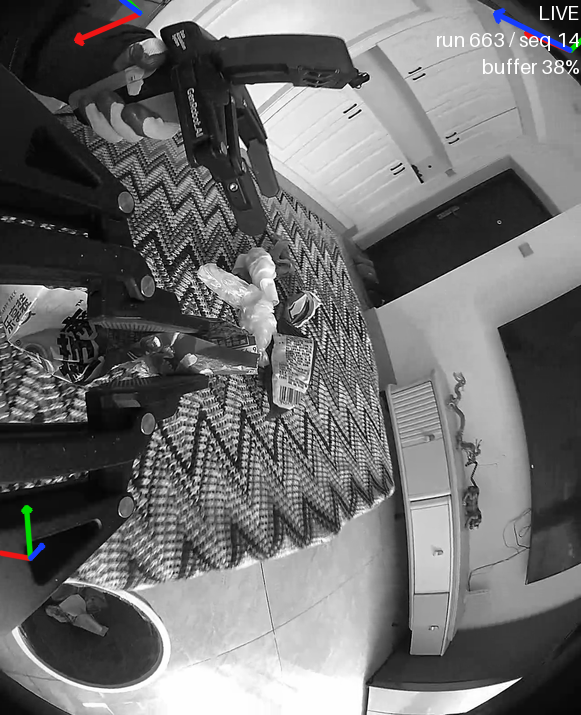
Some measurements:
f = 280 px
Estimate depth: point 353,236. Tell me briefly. 2.489 m or so.
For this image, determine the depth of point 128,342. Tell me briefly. That's 0.099 m.
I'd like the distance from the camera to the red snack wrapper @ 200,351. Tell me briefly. The depth is 0.112 m.
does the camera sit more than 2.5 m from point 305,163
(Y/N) N
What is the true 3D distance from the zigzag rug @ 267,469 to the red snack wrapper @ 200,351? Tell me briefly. roughly 0.151 m
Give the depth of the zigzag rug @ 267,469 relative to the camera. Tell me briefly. Estimated at 0.221 m.
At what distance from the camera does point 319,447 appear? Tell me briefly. Roughly 0.280 m from the viewpoint.
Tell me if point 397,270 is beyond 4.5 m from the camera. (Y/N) N
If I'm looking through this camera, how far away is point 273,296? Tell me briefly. Point 273,296 sits about 0.277 m away.
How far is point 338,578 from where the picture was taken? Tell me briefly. Around 0.808 m.
